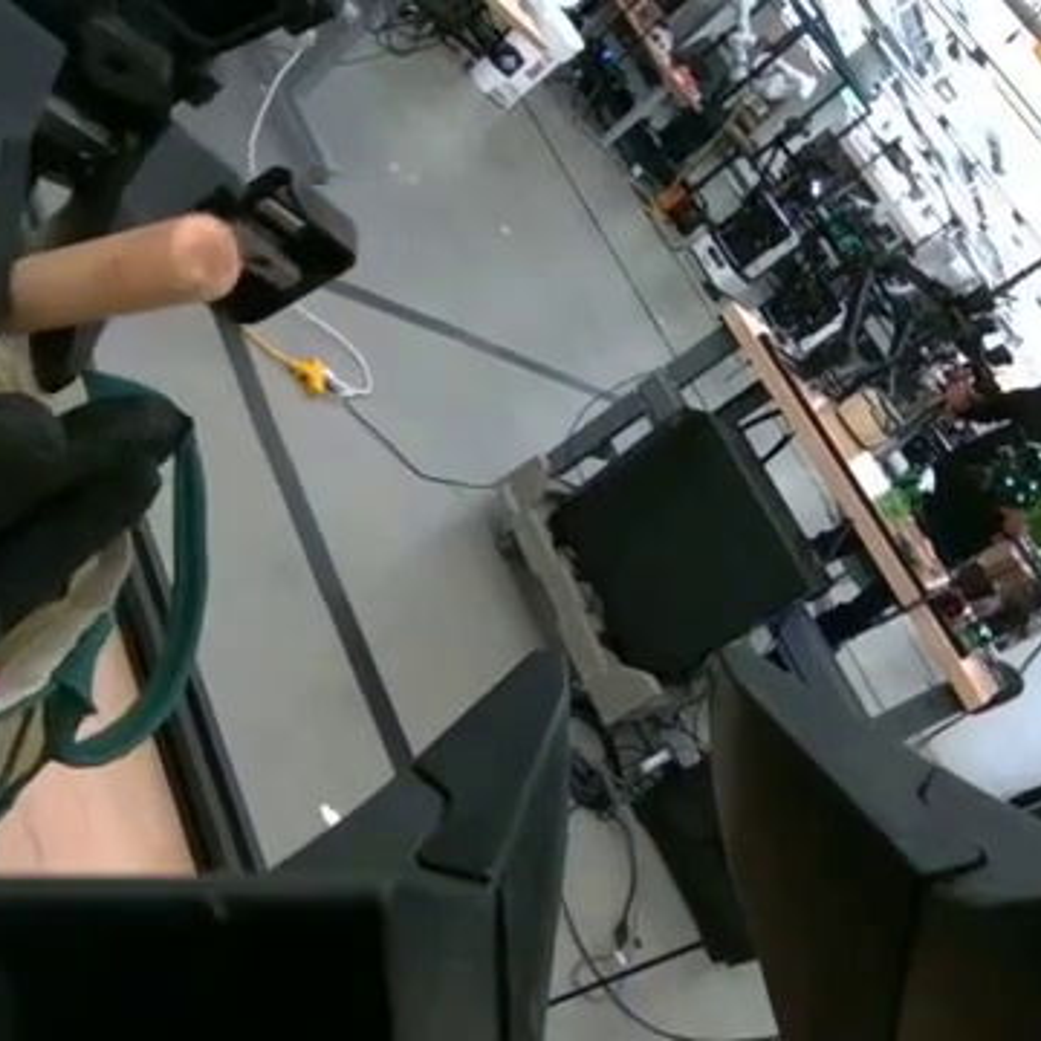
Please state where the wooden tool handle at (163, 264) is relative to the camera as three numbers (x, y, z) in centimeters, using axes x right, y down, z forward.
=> (-7.4, -5.1, 18.1)
